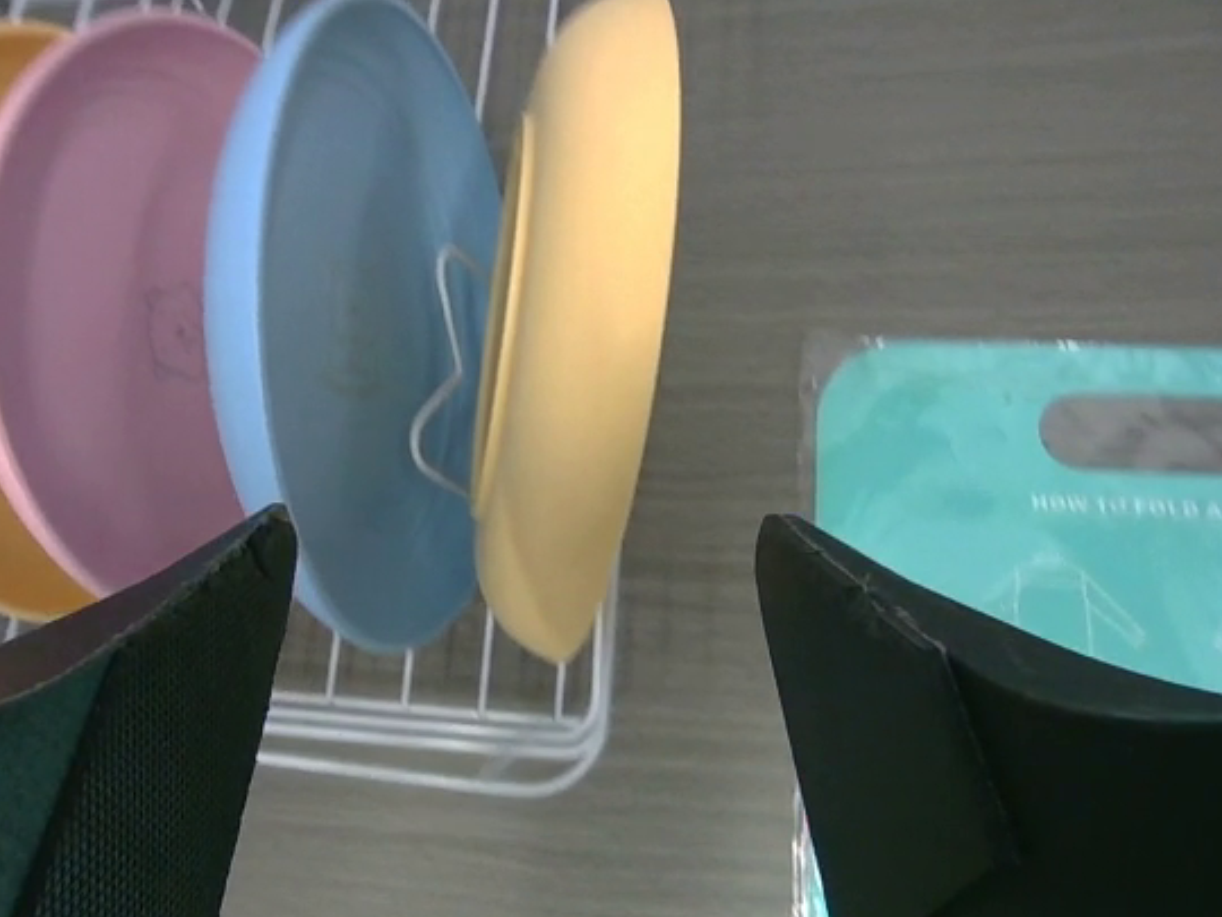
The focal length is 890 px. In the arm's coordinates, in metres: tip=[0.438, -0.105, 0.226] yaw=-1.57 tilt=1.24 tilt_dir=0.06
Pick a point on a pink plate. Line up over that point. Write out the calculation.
Pink plate: pixel (87, 195)
Going straight down, the gripper lands at: (588, 599)
Gap right in the image ≈ -0.138 m
Gap up in the image ≈ 0.114 m
Image right, in the arm's axes = (cos(yaw), sin(yaw)) = (cos(-1.57), sin(-1.57)) = (0.001, -1.000)
Image up, in the arm's axes = (-sin(yaw), cos(yaw)) = (1.000, 0.001)
Move = gap right × image right + gap up × image up = -0.138 × (0.001, -1.000) + 0.114 × (1.000, 0.001) = (0.114, 0.138) m
Goal = tip + move = (0.438, -0.105) + (0.114, 0.138) = (0.552, 0.033) m
Distance to move = √(0.114² + 0.138²) = 0.179 m
Lined up before moving (within 0.02 m)? 0.179 ≥ 0.02, so no
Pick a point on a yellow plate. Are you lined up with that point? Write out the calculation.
Yellow plate: pixel (589, 216)
Going straight down, the gripper lands at: (588, 599)
Gap right in the image ≈ 0.008 m
Gap up in the image ≈ 0.071 m
Image right, in the arm's axes = (cos(yaw), sin(yaw)) = (cos(-1.57), sin(-1.57)) = (0.001, -1.000)
Image up, in the arm's axes = (-sin(yaw), cos(yaw)) = (1.000, 0.001)
Move = gap right × image right + gap up × image up = 0.008 × (0.001, -1.000) + 0.071 × (1.000, 0.001) = (0.071, -0.008) m
Goal = tip + move = (0.438, -0.105) + (0.071, -0.008) = (0.509, -0.113) m
Distance to move = √(0.071² + (-0.008)²) = 0.071 m
Lined up (within 0.02 m)? 0.071 ≥ 0.02, so no
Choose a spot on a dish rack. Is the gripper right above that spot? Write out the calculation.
Dish rack: pixel (465, 714)
Going straight down, the gripper lands at: (588, 599)
Gap right in the image ≈ -0.069 m
Gap up in the image ≈ -0.019 m
Image right, in the arm's axes = (cos(yaw), sin(yaw)) = (cos(-1.57), sin(-1.57)) = (0.001, -1.000)
Image up, in the arm's axes = (-sin(yaw), cos(yaw)) = (1.000, 0.001)
Move = gap right × image right + gap up × image up = -0.069 × (0.001, -1.000) + (-0.019) × (1.000, 0.001) = (-0.019, 0.069) m
Goal = tip + move = (0.438, -0.105) + (-0.019, 0.069) = (0.419, -0.036) m
Distance to move = √((-0.019)² + 0.069²) = 0.072 m
Lined up (within 0.02 m)? 0.072 ≥ 0.02, so no
